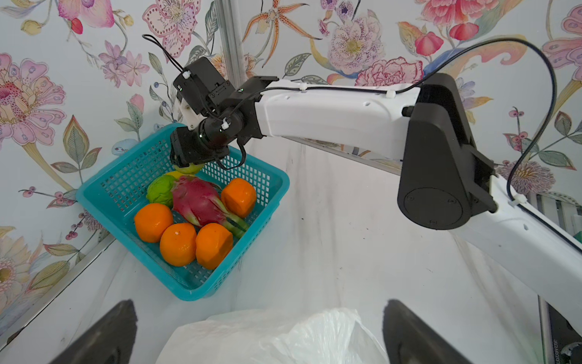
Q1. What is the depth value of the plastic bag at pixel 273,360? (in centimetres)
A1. About 17.2 centimetres.

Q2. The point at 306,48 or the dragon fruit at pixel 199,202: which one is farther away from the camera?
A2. The point at 306,48.

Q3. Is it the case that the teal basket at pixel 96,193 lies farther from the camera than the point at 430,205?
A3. Yes.

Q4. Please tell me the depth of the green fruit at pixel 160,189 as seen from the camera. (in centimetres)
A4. About 51.6 centimetres.

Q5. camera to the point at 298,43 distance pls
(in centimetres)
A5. About 60.7 centimetres.

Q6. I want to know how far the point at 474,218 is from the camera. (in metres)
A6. About 0.279 metres.

